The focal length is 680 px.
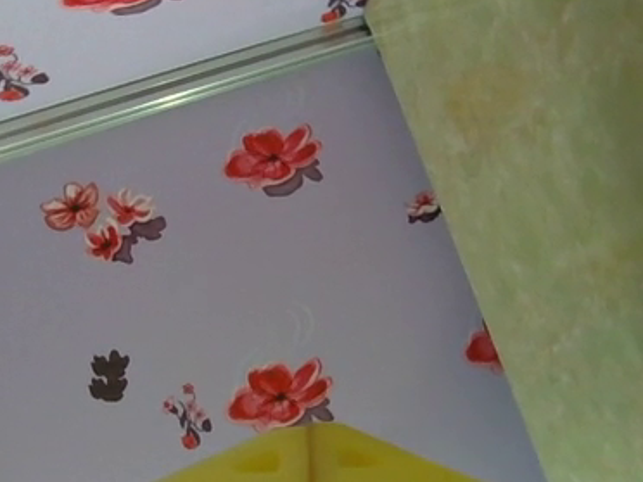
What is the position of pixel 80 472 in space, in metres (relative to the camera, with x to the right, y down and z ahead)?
(-0.264, 0.253, 0.743)

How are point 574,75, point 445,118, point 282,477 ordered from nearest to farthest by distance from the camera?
1. point 282,477
2. point 574,75
3. point 445,118

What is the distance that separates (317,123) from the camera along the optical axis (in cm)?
81.8

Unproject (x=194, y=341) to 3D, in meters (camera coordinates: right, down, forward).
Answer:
(-0.145, 0.113, 0.772)

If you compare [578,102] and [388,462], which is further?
[578,102]

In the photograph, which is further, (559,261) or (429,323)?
(429,323)

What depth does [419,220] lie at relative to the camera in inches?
31.91

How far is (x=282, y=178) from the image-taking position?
31.73 inches

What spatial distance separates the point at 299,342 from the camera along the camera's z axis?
780mm

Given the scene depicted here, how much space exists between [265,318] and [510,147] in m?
0.381

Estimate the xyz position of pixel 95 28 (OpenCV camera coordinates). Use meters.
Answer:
(-0.222, -0.209, 0.640)

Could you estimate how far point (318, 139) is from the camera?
815 mm

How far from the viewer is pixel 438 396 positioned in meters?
0.782

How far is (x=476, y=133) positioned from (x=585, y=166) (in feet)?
0.501

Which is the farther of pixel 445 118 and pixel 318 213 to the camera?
pixel 318 213

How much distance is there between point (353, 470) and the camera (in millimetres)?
79

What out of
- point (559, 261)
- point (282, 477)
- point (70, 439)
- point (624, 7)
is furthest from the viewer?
point (70, 439)

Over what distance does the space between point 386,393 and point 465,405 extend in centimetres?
9.1

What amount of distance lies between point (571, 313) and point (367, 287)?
32.0 cm

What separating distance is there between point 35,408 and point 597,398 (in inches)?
22.72

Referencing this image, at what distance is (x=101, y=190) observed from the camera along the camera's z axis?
2.580 ft

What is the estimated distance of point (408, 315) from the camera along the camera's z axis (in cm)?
79.4

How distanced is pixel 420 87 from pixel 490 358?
1.096 ft
